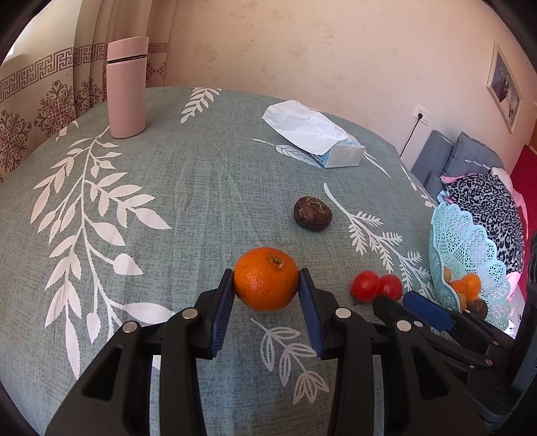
As a shutter curtain closes across the frame starting from the left, which is hidden last, the dark wrinkled fruit located at 312,214 or the pink bottle located at 126,76? -> The dark wrinkled fruit.
Viewed from the camera, which direction does the pink bottle located at 126,76 move if it trades places with the dark wrinkled fruit located at 312,214: left or right? -> Right.
Zoomed in at the top of this image and scrolling down, which of the pink bottle located at 126,76 or the orange located at 265,274 comes into view first? -> The pink bottle.
Pulled directly away from the camera, would the orange located at 265,274 lead the way ahead of the pink bottle located at 126,76? -> No.
If an ultrasonic sensor beside the lens pinged both, which echo would return first: the orange located at 265,274 or the dark wrinkled fruit located at 312,214? -> The orange.
